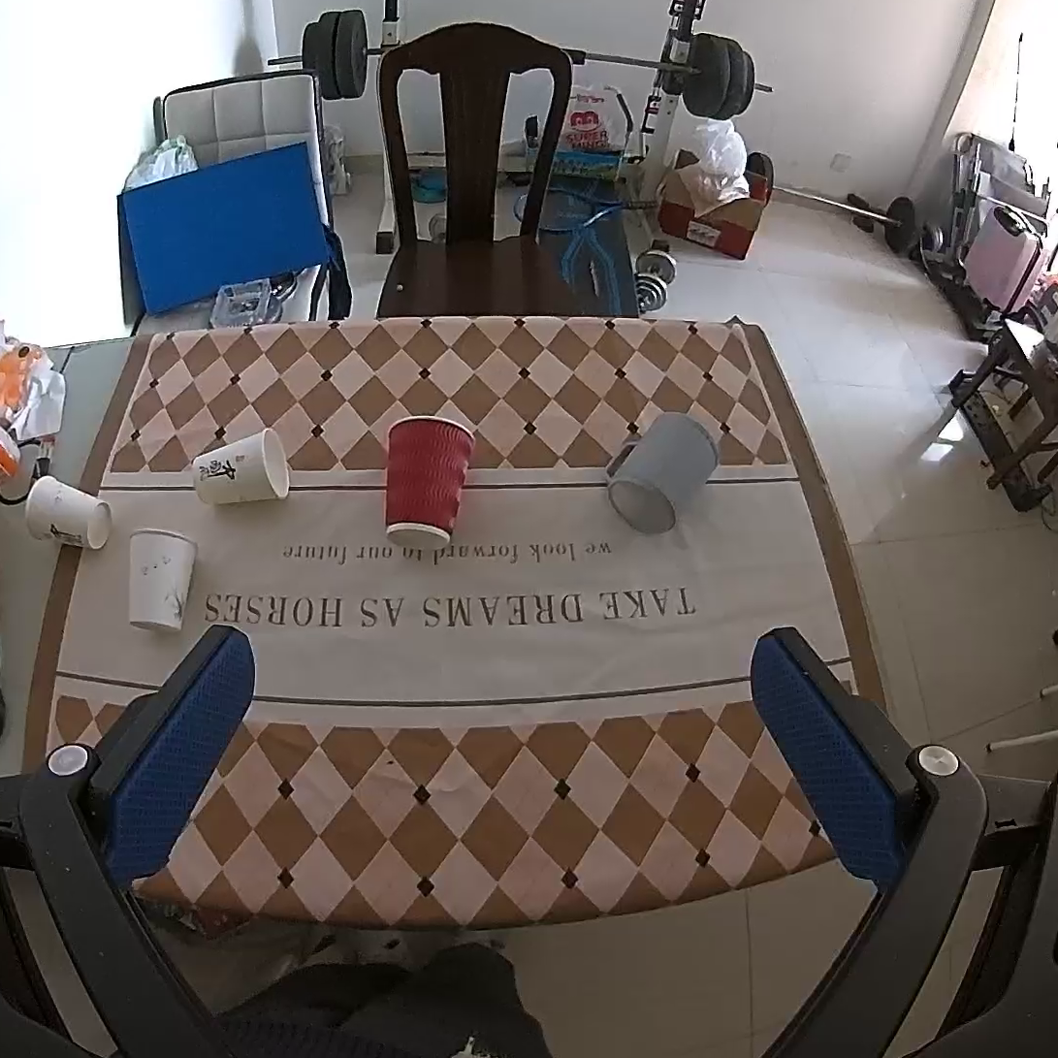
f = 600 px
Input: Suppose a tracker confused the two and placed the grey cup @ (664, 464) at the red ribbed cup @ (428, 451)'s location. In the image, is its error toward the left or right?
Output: left
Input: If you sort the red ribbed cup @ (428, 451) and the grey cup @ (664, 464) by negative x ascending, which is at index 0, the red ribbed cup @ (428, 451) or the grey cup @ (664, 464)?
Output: the grey cup
